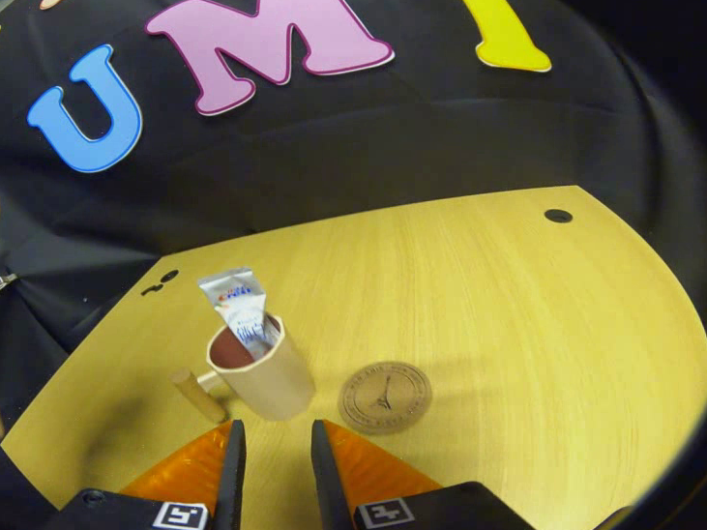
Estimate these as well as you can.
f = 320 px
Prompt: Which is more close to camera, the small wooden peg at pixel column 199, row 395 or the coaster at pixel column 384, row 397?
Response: small wooden peg

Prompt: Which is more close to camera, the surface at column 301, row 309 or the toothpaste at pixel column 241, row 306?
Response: toothpaste at pixel column 241, row 306

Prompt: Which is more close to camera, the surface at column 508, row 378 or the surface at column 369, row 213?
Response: surface at column 508, row 378

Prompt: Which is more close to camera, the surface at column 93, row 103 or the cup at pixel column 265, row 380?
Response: cup at pixel column 265, row 380

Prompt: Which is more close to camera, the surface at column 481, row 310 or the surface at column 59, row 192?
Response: surface at column 481, row 310

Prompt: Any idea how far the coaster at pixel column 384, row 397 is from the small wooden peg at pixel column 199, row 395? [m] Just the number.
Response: 0.174

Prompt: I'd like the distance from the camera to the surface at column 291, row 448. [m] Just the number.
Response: 0.239

